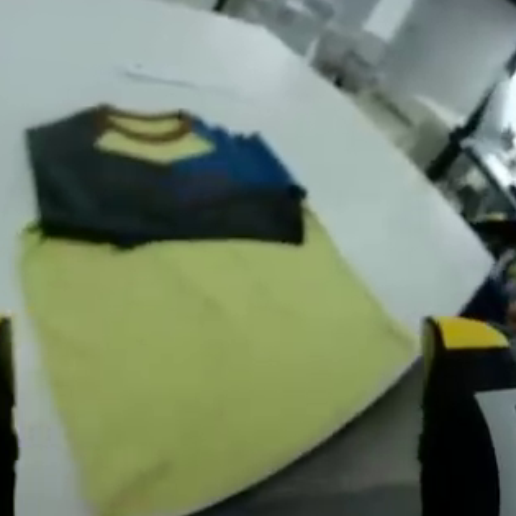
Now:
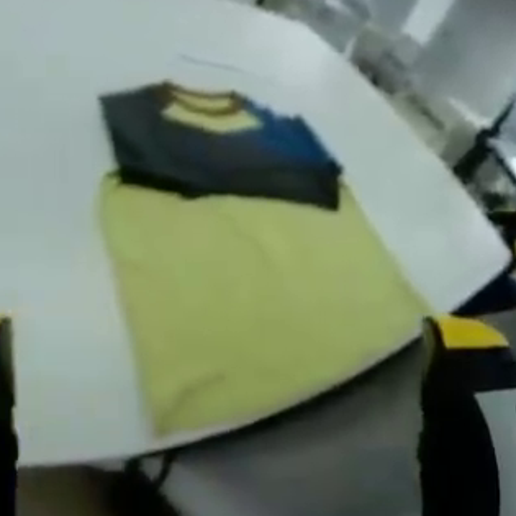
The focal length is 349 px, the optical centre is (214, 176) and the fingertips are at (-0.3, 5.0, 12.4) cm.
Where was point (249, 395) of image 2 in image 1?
[208, 473]
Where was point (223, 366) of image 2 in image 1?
[174, 442]
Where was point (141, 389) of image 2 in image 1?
[78, 475]
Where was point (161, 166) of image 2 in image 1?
[91, 212]
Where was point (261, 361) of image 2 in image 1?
[218, 435]
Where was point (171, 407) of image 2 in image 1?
[115, 493]
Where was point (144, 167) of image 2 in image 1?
[71, 217]
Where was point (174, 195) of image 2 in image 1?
[107, 247]
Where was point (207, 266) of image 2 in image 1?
[147, 332]
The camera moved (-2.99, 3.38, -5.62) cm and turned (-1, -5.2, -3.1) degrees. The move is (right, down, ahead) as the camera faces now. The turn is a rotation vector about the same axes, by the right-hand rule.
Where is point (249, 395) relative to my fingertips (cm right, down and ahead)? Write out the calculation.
Match in image 1: (208, 473)
Lens distortion: too large to triangulate
Estimated depth ≈ 23.7 cm
Right of the camera ≈ 2.8 cm
Down from the camera ≈ 17.5 cm
Offset = (right, down, depth) - fingertips = (2.8, 17.5, 23.7) - (-0.3, 5.0, 12.4) = (3.1, 12.5, 11.3) cm
Between the fingers? no
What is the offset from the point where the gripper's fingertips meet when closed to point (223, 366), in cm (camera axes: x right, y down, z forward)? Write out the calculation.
Match in image 1: (174, 442)
Lens distortion: too large to triangulate
Estimated depth ≈ 24.9 cm
Right of the camera ≈ 0.7 cm
Down from the camera ≈ 15.2 cm
Offset = (right, down, depth) - fingertips = (0.7, 15.2, 24.9) - (-0.3, 5.0, 12.4) = (1.0, 10.2, 12.5) cm
Between the fingers? no
